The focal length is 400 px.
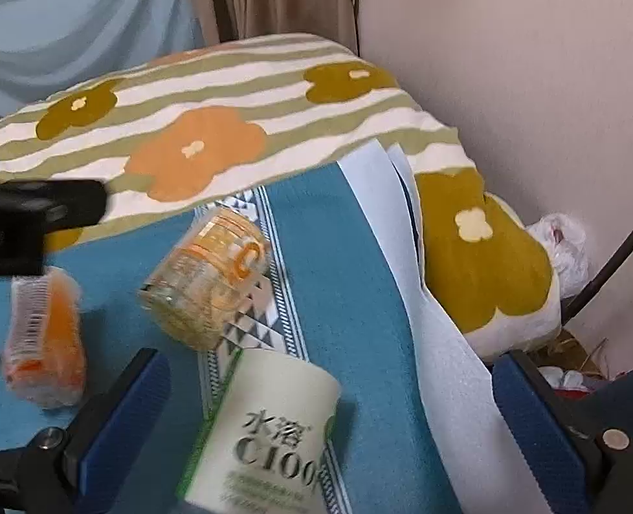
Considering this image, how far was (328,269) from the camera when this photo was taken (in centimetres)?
29.0

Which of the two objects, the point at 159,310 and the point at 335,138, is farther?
the point at 335,138

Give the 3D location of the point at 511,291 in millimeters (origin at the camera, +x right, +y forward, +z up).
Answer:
(231, 431, -42)

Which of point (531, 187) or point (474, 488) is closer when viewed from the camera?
point (474, 488)

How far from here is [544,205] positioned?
0.68m

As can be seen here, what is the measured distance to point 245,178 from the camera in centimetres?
64.6

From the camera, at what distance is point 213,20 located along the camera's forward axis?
115.0cm

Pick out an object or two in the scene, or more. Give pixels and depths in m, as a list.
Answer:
- orange bottle (46, 338): 0.199 m
- cloth (328, 242): 0.307 m
- striped floral pillow (211, 126): 0.758 m
- white paper sheet (455, 370): 0.174 m
- orange label (206, 280): 0.226 m

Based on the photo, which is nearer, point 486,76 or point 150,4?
point 486,76

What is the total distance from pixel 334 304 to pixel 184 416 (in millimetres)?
124

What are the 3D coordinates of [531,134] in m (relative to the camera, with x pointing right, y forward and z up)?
(0.411, 0.658, 0.233)

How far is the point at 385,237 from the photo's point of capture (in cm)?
29.5

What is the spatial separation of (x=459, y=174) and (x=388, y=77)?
0.44 meters

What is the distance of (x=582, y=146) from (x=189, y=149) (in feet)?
2.35

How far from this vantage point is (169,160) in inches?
27.55

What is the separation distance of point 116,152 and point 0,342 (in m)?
0.58

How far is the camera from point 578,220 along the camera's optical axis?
1.978 feet

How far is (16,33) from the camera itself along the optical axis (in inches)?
37.35
